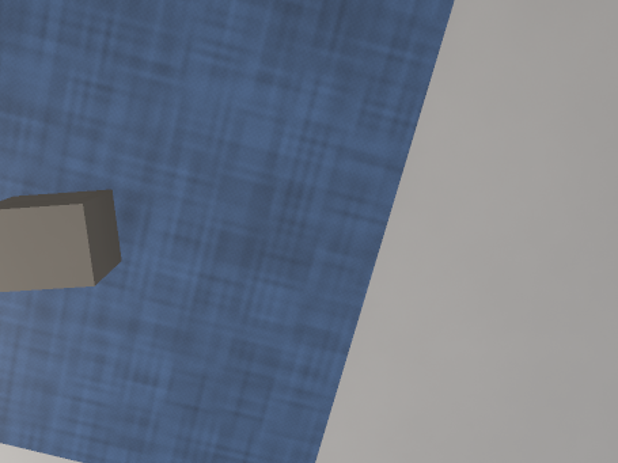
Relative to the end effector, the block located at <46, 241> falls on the left.
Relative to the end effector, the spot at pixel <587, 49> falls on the right.
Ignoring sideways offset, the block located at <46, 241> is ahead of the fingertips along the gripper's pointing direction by 18 cm.
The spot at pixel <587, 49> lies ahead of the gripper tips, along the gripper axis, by 22 cm.
